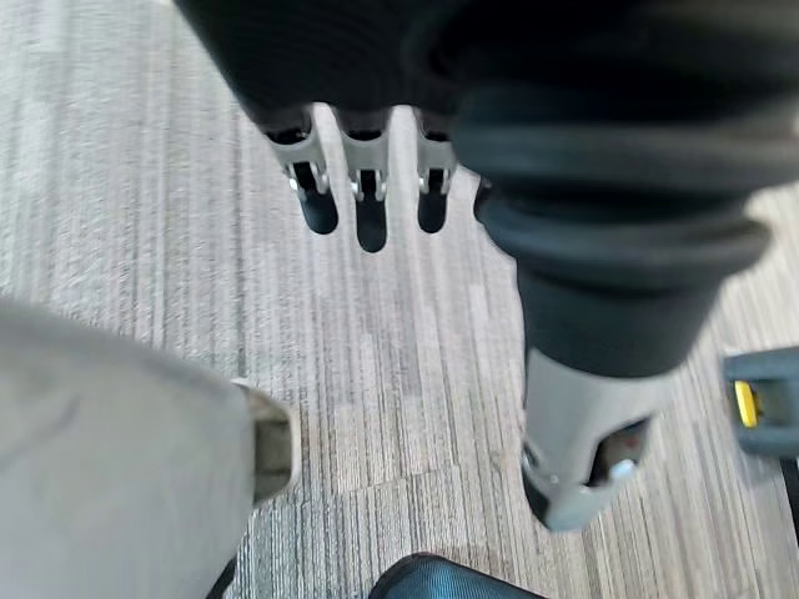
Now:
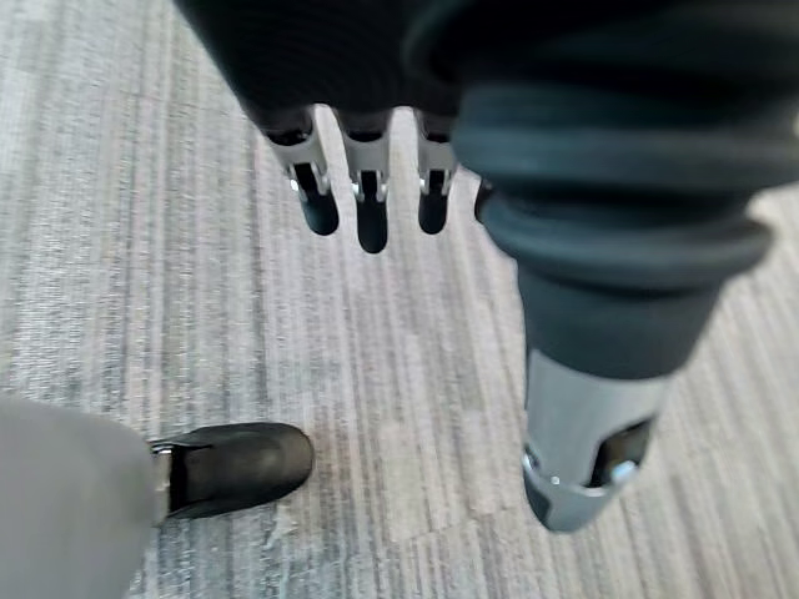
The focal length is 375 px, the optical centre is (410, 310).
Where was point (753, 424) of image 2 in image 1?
hidden
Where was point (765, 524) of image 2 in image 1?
[649, 493]
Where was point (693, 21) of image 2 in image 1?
on the gripper
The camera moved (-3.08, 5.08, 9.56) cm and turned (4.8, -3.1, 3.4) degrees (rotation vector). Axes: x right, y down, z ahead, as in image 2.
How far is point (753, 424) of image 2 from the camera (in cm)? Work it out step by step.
In image 1: hidden, so can't triangulate
Depth by eye ≈ 66.4 cm
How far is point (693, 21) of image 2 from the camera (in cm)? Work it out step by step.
In image 1: it moves with the camera, so can't triangulate
Depth by eye ≈ 3.6 cm
